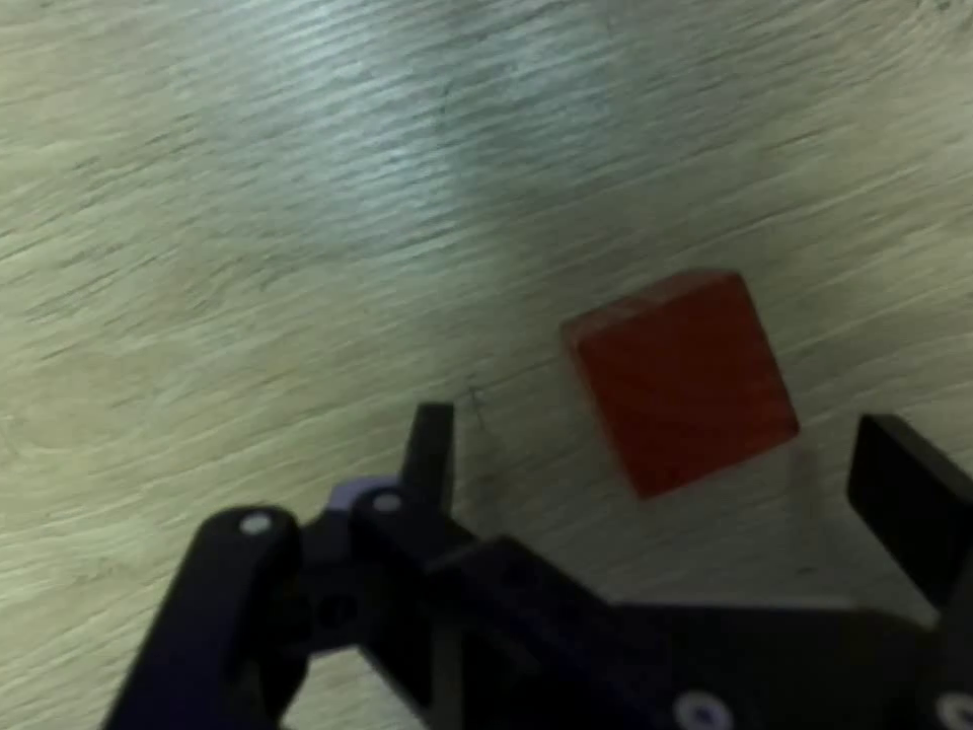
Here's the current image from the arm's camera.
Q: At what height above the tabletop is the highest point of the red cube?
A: Its top is 2.7 cm up.
